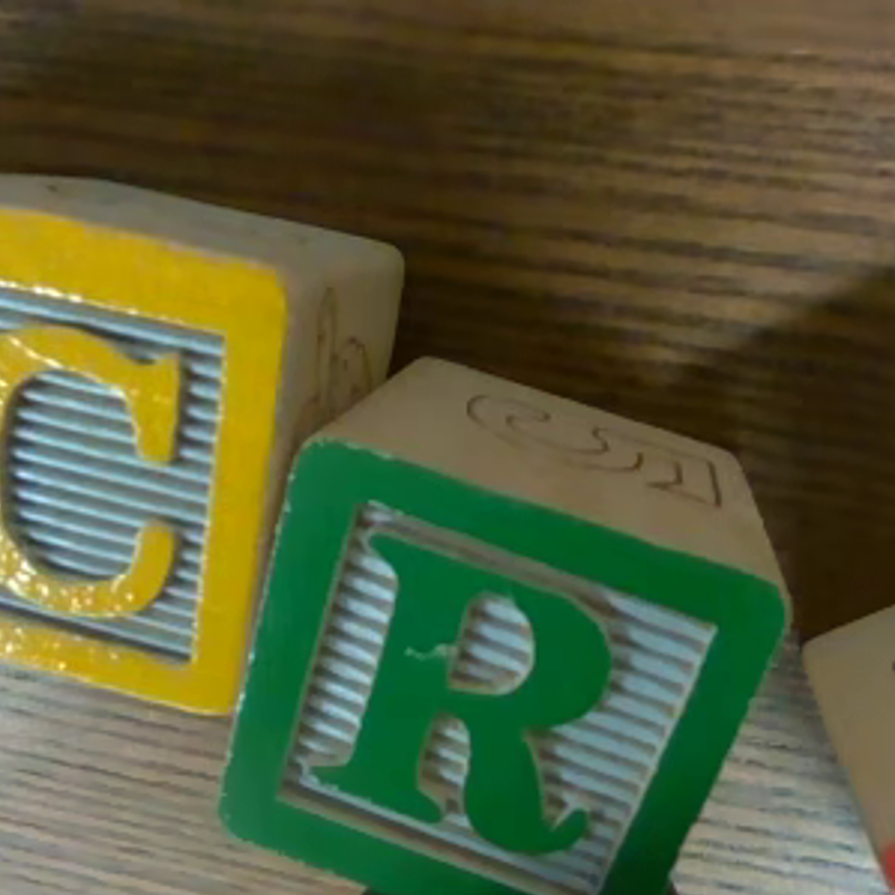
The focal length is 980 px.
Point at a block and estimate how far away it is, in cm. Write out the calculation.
Location: (522, 615)
Edge pixels: (274, 572), (731, 735)
Apparent size = √((731 − 274)² + (735 − 572)²) = 485 px
Physical size ≈ 3.0 cm
Distance = focal length × physical size ÷ apparent size = 980 × 3.0 ÷ 485 = 6.1 cm
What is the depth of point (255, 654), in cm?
6.3
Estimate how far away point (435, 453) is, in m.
0.062
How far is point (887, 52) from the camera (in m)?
0.073
